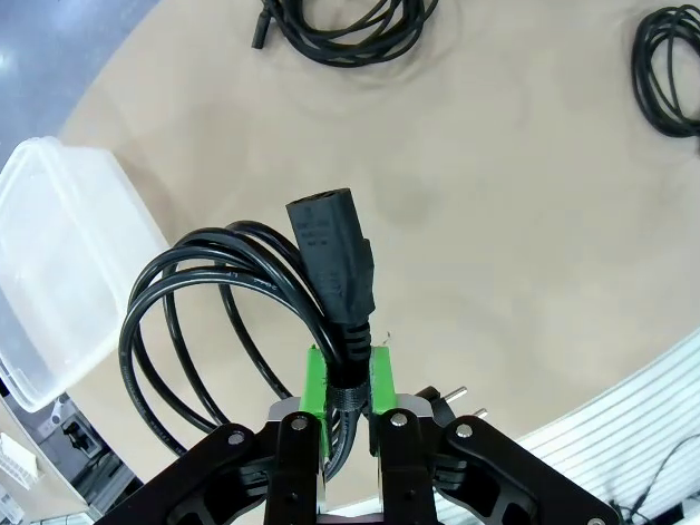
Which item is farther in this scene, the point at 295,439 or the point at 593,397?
the point at 593,397

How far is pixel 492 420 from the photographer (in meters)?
0.387

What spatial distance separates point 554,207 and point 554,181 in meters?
0.023

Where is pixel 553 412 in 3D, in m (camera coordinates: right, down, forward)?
(0.216, 0.159, 0.372)

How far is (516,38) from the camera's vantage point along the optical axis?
281 mm

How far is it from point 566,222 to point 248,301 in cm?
31.2

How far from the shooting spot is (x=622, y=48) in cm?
26.0

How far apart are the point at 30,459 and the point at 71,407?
0.300 metres

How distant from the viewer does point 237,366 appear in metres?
0.427

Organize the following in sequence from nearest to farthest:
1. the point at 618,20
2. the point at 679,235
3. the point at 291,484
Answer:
the point at 291,484 < the point at 618,20 < the point at 679,235

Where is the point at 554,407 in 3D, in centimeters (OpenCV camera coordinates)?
(21.6, 15.2, 37.0)

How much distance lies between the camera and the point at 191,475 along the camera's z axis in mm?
84

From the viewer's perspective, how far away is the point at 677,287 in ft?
1.010

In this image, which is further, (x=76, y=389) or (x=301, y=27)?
(x=76, y=389)

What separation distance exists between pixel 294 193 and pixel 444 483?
0.297 m

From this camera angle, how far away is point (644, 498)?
1.783 feet

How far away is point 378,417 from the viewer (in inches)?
4.15
